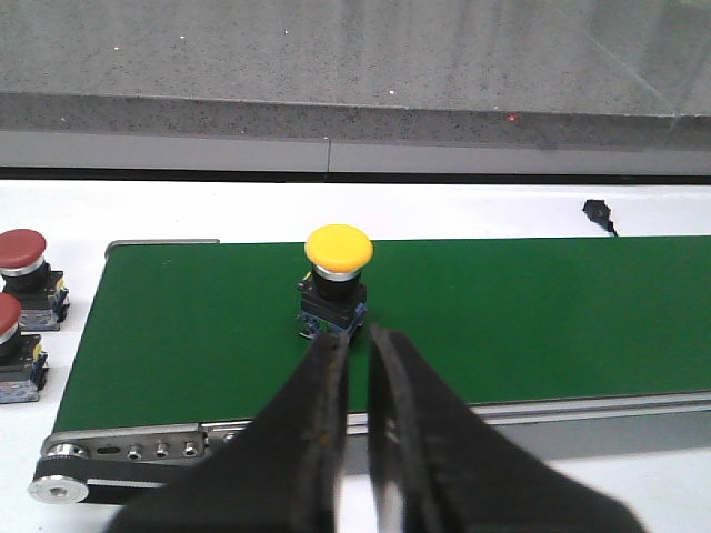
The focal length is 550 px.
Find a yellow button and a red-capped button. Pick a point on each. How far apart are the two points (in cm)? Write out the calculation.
Yellow button: pixel (337, 247), depth ≈ 31.3 cm
Red-capped button: pixel (23, 247), depth ≈ 38.4 cm
Offset in the image plane ≈ 22.0 cm
Depth offset = 38.4 - 31.3 = 7.1 cm
Distance = √(offset in the image plane² + depth offset²) = √(22.0² + 7.1²) = 23.1 cm
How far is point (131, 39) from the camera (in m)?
0.62
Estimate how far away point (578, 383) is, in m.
0.34
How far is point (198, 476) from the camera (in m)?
0.06
